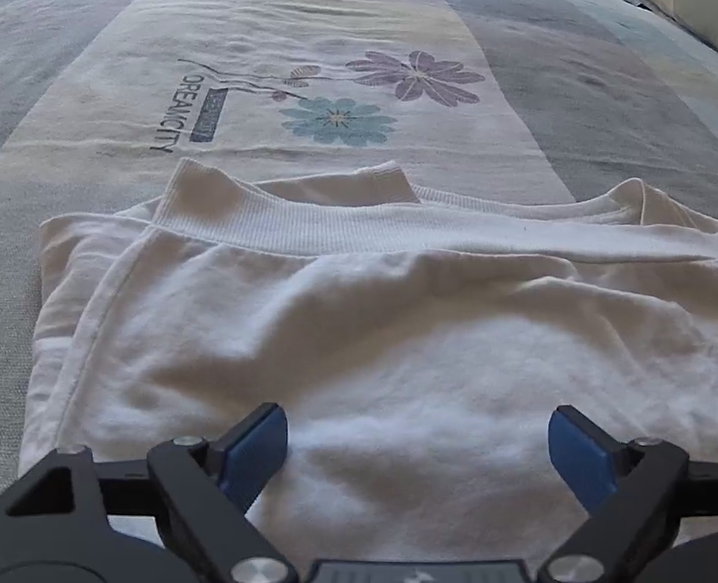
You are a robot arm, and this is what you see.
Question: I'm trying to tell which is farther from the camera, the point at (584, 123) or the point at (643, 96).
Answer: The point at (643, 96).

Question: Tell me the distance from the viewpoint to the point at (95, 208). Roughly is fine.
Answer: ~24cm.

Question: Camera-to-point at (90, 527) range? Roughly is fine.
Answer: ~7cm.

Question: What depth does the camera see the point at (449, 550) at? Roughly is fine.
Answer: ~14cm.

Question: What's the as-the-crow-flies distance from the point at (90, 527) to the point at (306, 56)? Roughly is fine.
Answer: ~40cm.

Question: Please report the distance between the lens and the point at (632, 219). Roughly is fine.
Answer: ~28cm.

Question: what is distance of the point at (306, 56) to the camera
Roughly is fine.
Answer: ~40cm.

